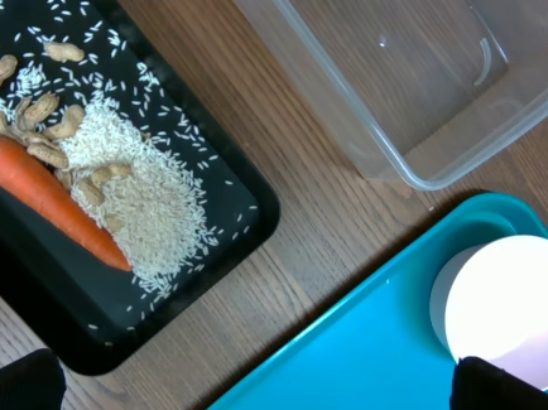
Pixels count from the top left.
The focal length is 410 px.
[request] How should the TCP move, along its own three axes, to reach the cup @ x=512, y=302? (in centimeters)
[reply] right: 20.7 centimeters, down: 12.9 centimeters, forward: 20.2 centimeters
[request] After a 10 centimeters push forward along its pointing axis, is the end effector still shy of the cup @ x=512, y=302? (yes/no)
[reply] yes
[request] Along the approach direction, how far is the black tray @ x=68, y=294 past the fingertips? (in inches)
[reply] 7.3 inches
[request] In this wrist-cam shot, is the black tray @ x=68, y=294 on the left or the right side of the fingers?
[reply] left
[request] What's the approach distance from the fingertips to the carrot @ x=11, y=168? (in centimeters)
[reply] 19.8 centimeters
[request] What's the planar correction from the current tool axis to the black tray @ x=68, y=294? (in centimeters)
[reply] left: 14.5 centimeters, down: 11.1 centimeters
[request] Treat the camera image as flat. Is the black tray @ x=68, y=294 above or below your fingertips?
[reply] above
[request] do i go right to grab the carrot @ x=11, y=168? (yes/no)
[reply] no
